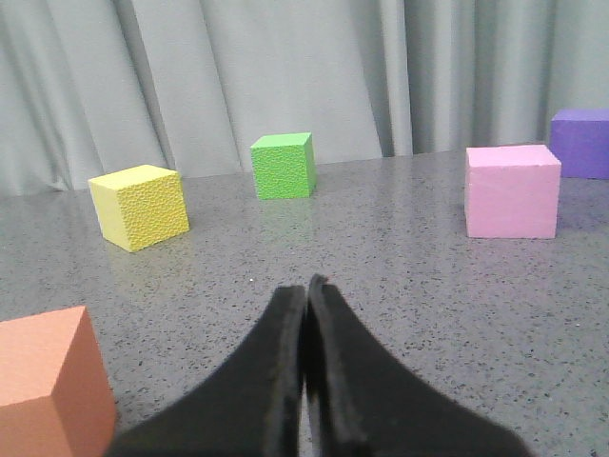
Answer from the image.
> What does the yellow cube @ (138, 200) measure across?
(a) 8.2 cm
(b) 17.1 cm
a
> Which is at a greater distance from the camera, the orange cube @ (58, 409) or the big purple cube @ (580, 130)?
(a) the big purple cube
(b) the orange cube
a
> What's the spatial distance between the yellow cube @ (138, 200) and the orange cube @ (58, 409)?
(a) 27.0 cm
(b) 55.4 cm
a
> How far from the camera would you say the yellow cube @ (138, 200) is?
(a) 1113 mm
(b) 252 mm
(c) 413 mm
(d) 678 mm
c
